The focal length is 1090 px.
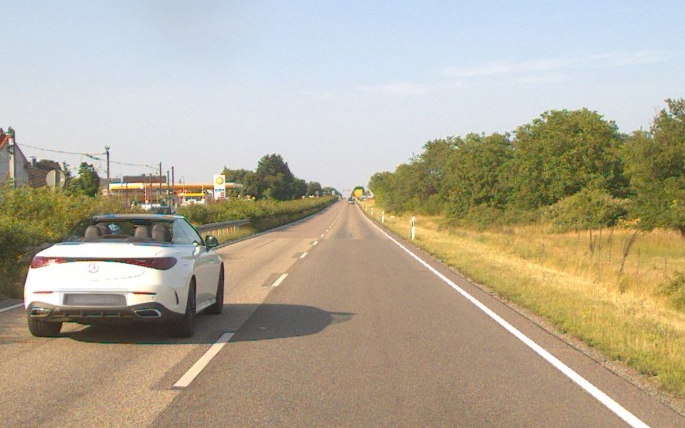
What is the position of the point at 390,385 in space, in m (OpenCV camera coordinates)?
(0.42, 1.41, 9.44)

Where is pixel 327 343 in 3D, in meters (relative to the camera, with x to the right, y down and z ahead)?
(-0.16, 1.37, 12.13)

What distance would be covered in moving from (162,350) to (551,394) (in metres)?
4.48

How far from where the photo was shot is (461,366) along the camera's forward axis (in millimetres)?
10534

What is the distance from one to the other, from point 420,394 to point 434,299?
905 centimetres

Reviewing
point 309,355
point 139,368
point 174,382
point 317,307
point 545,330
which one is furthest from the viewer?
point 317,307

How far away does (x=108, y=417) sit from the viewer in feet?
26.0

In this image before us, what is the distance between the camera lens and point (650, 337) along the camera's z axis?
13.1 m

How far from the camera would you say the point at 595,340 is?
41.8 ft

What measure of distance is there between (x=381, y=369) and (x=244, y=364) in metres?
1.33

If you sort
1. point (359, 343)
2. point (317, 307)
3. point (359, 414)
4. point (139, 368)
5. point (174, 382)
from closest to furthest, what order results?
1. point (359, 414)
2. point (174, 382)
3. point (139, 368)
4. point (359, 343)
5. point (317, 307)

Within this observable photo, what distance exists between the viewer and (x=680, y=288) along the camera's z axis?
2164cm

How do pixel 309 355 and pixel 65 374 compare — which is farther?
pixel 309 355

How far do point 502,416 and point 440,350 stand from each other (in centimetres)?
369

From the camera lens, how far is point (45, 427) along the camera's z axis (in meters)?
7.50

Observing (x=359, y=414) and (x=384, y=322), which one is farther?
(x=384, y=322)

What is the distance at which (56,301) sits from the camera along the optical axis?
10.8m

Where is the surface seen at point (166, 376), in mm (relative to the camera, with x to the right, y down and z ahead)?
(-1573, 1384, 9817)

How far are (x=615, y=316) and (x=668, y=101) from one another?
43.2 m

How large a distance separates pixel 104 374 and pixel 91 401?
4.80 feet

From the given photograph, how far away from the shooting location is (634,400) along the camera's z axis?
8.82 metres

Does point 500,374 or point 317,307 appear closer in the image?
point 500,374

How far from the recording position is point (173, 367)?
1034 cm
